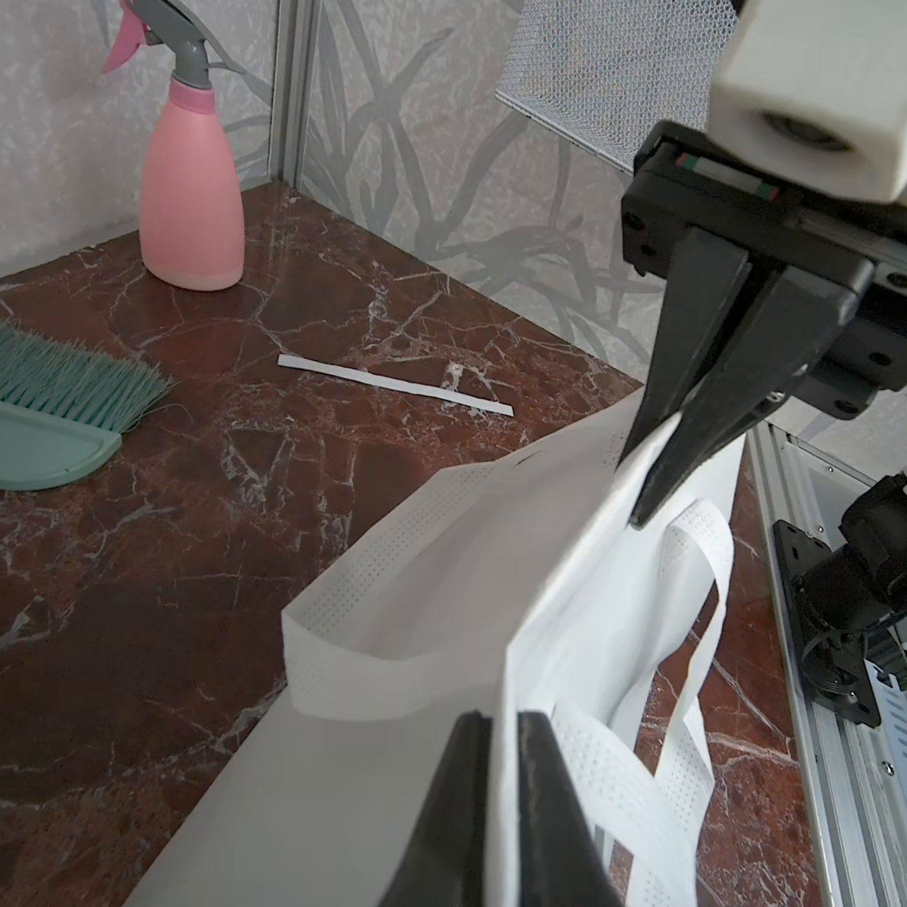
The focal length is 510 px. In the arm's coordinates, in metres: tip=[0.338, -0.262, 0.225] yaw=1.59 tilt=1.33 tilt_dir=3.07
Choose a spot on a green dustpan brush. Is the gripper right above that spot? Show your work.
Green dustpan brush: pixel (7, 414)
Spot straight below the gripper: below the picture
Offset right in the picture ≈ -0.260 m
Offset up in the picture ≈ 0.214 m
Picture right, in the arm's axes = (cos(yaw), sin(yaw)) = (cos(1.59), sin(1.59)) = (-0.019, 1.000)
Picture up, in the arm's axes = (-sin(yaw), cos(yaw)) = (-1.000, -0.019)
Move = offset right × picture right + offset up × picture up = -0.260 × (-0.019, 1.000) + 0.214 × (-1.000, -0.019) = (-0.209, -0.264) m
Target = tip + move = (0.338, -0.262) + (-0.209, -0.264) = (0.129, -0.526) m
Length of the move = √((-0.209)² + (-0.264)²) = 0.337 m
Lined up (within 0.02 m)? 0.337 ≥ 0.02, so no
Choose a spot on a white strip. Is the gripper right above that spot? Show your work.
White strip: pixel (394, 384)
Spot straight below the gripper: below the picture
Offset right in the picture ≈ -0.037 m
Offset up in the picture ≈ 0.372 m
Picture right, in the arm's axes = (cos(yaw), sin(yaw)) = (cos(1.59), sin(1.59)) = (-0.019, 1.000)
Picture up, in the arm's axes = (-sin(yaw), cos(yaw)) = (-1.000, -0.019)
Move = offset right × picture right + offset up × picture up = -0.037 × (-0.019, 1.000) + 0.372 × (-1.000, -0.019) = (-0.371, -0.044) m
Target = tip + move = (0.338, -0.262) + (-0.371, -0.044) = (-0.033, -0.306) m
Length of the move = √((-0.371)² + (-0.044)²) = 0.374 m
Lined up (within 0.02 m)? 0.374 ≥ 0.02, so no
